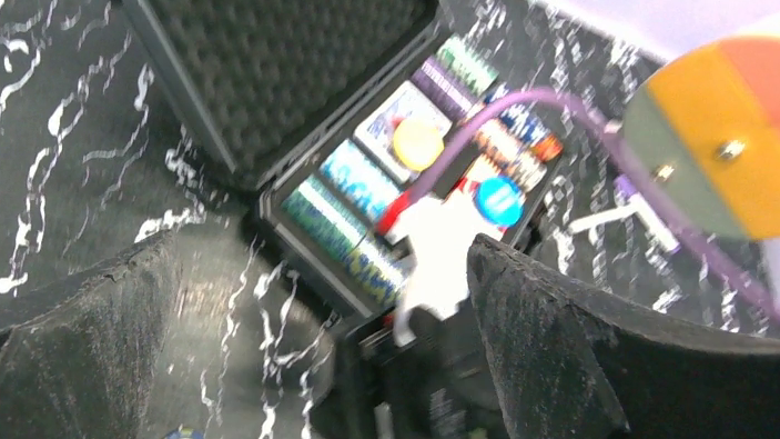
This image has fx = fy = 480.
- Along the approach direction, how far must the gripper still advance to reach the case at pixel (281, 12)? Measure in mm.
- approximately 293 millimetres
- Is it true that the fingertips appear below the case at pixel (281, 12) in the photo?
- yes
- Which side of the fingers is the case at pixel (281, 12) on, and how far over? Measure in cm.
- 3.9 centimetres left
